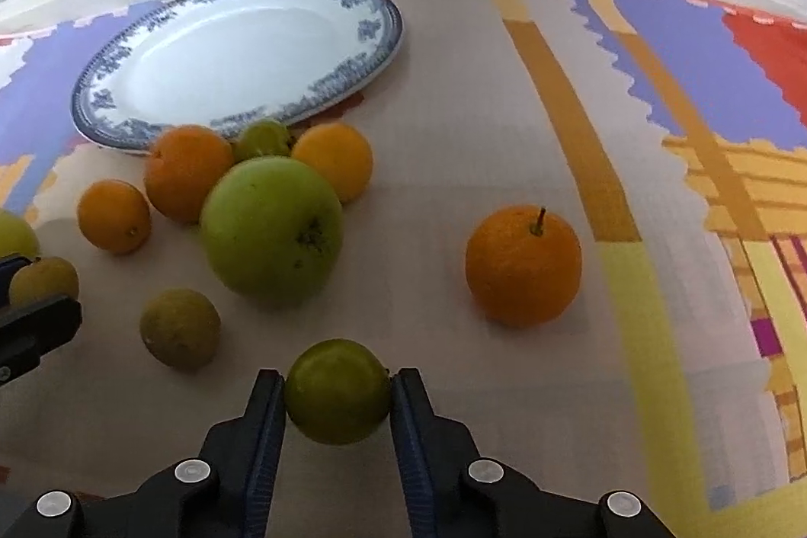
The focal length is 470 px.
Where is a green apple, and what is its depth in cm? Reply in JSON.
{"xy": [273, 218], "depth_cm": 14.1}
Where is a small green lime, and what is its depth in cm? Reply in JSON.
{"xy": [337, 390], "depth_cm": 10.6}
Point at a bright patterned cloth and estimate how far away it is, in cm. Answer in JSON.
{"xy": [705, 194], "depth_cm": 18.0}
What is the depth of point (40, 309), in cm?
12.4
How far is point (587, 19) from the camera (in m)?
0.281
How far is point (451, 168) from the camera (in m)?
0.203
